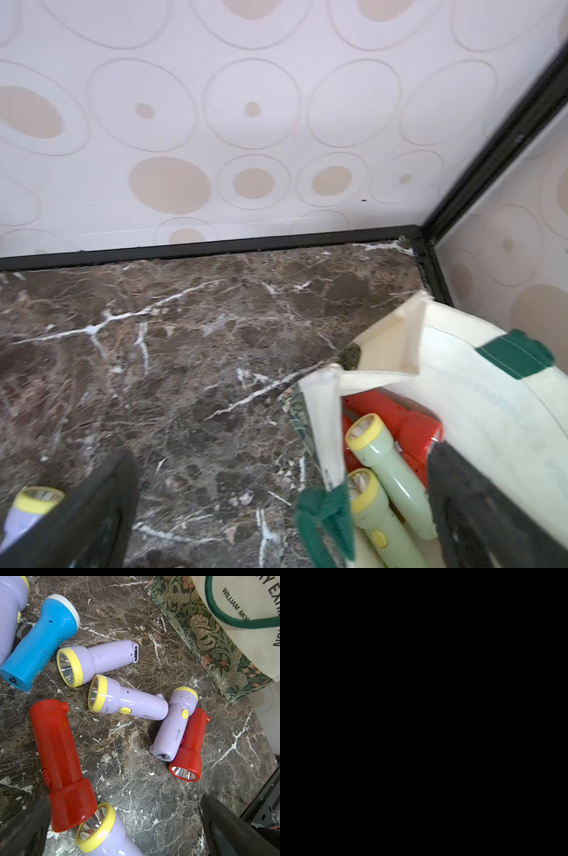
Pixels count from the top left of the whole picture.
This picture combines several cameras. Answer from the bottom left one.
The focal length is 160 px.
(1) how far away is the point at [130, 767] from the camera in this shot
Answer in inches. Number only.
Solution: 9
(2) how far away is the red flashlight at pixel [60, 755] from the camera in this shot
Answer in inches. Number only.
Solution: 6
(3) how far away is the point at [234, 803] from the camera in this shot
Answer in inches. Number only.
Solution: 13
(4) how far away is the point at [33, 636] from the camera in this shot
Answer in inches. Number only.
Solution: 6
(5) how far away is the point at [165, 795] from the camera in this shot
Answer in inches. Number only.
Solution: 10
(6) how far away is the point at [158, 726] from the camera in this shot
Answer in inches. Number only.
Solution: 11
